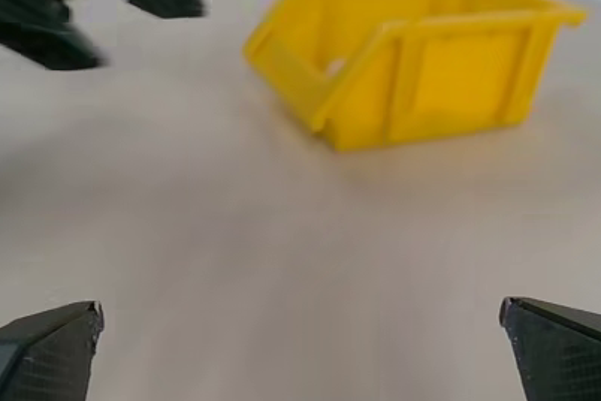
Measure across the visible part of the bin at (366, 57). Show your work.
Actual size ~ 19.3 cm
Edges: (253, 68), (555, 39)
Apparent size = sqrt((555 - 253)**2 + (68 - 39)**2) = 303 px
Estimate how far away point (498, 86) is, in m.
0.376
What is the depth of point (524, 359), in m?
0.098
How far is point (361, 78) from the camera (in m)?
0.329
